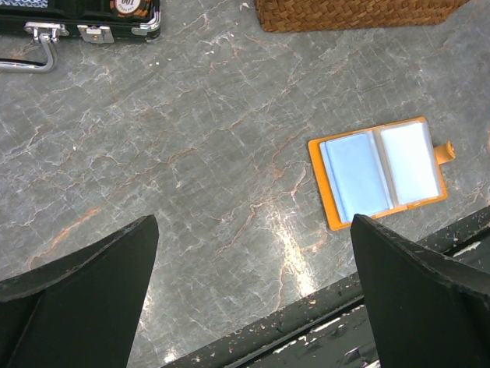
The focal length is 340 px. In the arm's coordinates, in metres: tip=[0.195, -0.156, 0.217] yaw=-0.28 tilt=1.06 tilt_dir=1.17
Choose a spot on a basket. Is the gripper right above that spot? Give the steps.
Basket: pixel (290, 12)
Where the gripper would land: (215, 232)
Error right in the picture ≈ 0.069 m
Error up in the picture ≈ 0.223 m
Picture right, in the arm's axes = (cos(yaw), sin(yaw)) = (cos(-0.28), sin(-0.28)) = (0.961, -0.276)
Picture up, in the arm's axes = (-sin(yaw), cos(yaw)) = (0.276, 0.961)
Move = error right × picture right + error up × picture up = 0.069 × (0.961, -0.276) + 0.223 × (0.276, 0.961) = (0.128, 0.195) m
Goal = tip + move = (0.195, -0.156) + (0.128, 0.195) = (0.323, 0.039) m
Distance to move = √(0.128² + 0.195²) = 0.233 m
Lined up (within 0.02 m)? 0.233 ≥ 0.02, so no
